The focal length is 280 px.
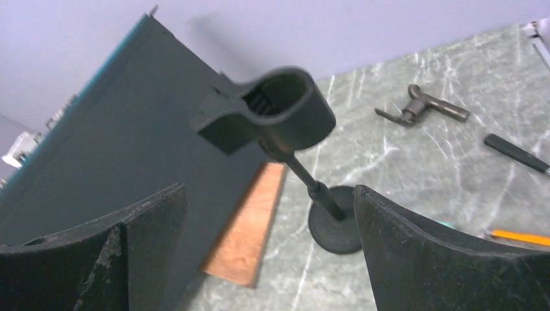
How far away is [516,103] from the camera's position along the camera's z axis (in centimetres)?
42.5

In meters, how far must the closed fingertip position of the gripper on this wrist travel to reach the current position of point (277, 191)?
0.365

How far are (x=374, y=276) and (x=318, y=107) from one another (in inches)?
4.22

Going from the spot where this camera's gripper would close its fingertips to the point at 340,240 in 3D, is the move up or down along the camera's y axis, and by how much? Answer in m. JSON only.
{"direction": "down", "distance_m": 0.112}

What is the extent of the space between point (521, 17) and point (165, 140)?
624 mm

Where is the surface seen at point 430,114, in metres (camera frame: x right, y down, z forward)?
(0.253, -0.067, 0.471)

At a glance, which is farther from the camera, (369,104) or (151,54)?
(369,104)

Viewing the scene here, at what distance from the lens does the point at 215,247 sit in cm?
51.0

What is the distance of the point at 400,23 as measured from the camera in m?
0.485

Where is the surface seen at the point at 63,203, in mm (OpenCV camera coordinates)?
(-288, 66, 371)

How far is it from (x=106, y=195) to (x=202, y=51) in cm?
31.6

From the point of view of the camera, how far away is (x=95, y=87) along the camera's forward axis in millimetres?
375

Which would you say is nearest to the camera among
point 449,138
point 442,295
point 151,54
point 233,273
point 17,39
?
point 442,295

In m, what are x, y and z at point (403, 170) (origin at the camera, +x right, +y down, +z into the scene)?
(0.197, 0.026, 0.448)

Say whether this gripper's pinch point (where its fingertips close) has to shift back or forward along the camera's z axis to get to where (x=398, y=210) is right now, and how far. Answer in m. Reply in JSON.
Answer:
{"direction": "back", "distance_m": 0.046}

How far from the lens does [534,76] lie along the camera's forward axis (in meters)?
0.432

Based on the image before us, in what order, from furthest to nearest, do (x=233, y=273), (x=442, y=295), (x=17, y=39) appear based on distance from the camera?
(x=17, y=39), (x=233, y=273), (x=442, y=295)

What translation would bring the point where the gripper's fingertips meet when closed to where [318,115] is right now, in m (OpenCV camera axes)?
(0.031, -0.044, 0.037)

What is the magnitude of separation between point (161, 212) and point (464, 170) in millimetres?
438

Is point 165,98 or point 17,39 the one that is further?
point 17,39

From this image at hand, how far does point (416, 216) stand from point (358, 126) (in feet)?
1.432

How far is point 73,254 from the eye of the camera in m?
0.068

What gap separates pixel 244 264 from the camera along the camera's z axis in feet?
1.555

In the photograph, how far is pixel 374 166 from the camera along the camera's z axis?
0.470 metres

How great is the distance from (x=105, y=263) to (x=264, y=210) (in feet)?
1.406

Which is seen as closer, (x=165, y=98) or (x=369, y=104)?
(x=165, y=98)

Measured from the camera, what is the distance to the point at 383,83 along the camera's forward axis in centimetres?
53.5
